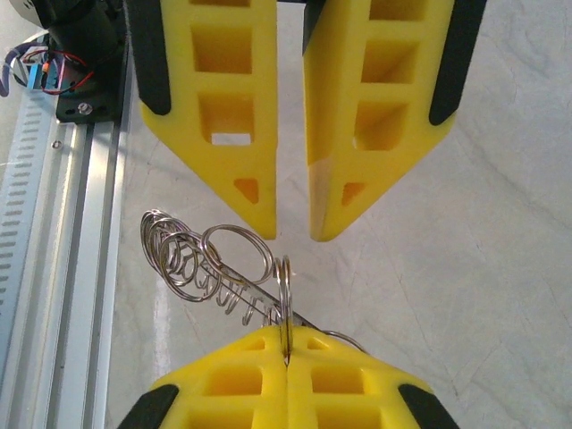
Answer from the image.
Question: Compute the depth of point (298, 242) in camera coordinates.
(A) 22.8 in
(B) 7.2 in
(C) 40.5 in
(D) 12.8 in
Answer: (D)

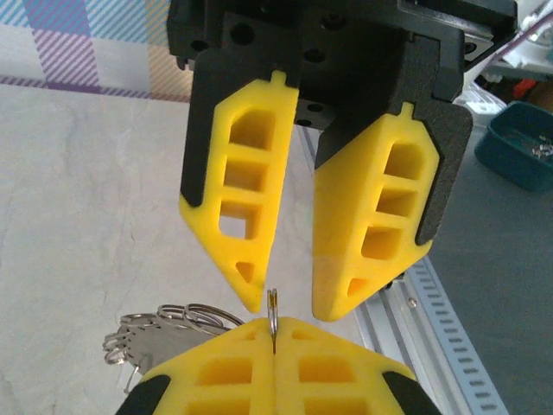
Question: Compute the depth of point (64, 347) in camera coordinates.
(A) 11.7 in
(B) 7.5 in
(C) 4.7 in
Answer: (A)

